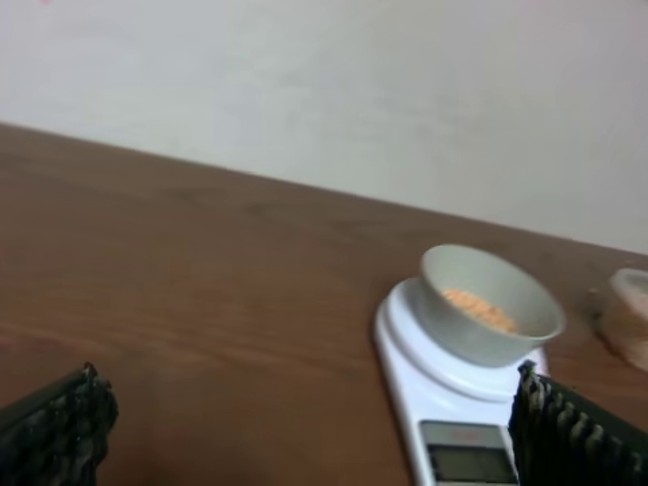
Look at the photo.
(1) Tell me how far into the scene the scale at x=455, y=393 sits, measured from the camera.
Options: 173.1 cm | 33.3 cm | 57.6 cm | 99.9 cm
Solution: 33.3 cm
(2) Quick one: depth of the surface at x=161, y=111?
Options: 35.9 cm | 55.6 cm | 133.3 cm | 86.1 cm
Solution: 55.6 cm
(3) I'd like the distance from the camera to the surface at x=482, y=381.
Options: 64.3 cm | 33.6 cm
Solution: 33.6 cm
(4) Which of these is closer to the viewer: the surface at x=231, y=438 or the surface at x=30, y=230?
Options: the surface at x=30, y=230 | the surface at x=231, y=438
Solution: the surface at x=231, y=438
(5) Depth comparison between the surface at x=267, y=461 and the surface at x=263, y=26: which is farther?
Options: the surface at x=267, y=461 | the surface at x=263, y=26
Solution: the surface at x=263, y=26
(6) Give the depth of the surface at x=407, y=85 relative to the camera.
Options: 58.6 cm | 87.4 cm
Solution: 58.6 cm
